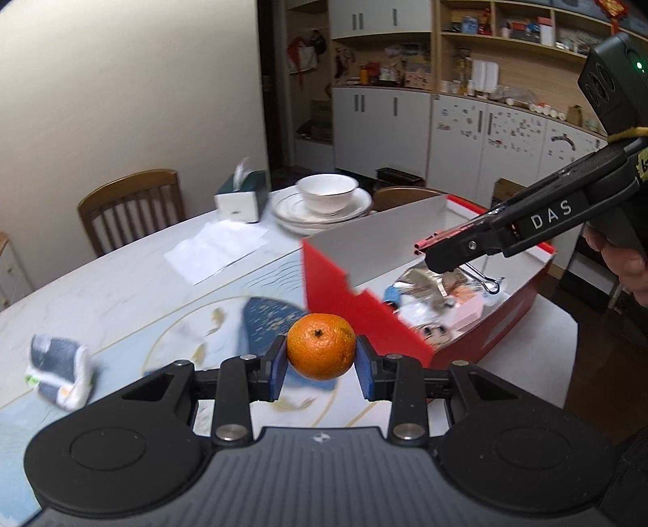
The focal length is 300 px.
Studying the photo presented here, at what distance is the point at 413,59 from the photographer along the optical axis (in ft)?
6.51

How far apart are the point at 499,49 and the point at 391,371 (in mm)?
2380

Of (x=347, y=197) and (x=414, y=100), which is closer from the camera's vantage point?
(x=347, y=197)

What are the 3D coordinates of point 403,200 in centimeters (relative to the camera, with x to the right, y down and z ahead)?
(20.7, -17.3, 72.6)

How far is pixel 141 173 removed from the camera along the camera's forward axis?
1009 mm

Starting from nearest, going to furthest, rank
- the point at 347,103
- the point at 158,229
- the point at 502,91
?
the point at 158,229 → the point at 502,91 → the point at 347,103

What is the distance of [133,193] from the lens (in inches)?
40.68

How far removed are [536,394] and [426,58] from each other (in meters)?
2.53

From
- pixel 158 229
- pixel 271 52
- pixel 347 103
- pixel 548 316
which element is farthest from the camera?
pixel 271 52

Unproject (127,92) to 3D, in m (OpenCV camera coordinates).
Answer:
(-0.756, -0.697, 0.856)

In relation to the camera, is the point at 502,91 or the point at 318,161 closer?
the point at 502,91

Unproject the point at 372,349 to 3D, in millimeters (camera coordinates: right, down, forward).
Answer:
(23, 35, 128)

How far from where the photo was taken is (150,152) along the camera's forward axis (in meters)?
1.05

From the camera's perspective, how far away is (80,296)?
0.44 meters

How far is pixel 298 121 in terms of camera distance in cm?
297.9

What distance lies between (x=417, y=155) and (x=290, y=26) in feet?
6.58

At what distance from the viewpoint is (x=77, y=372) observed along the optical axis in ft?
0.89

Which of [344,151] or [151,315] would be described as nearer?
[151,315]

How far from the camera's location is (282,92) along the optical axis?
2.82 m

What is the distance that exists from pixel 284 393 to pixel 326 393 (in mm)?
45

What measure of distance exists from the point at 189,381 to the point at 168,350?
324 mm

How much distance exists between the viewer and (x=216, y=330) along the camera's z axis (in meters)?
0.39

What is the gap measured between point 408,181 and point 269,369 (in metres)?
2.22
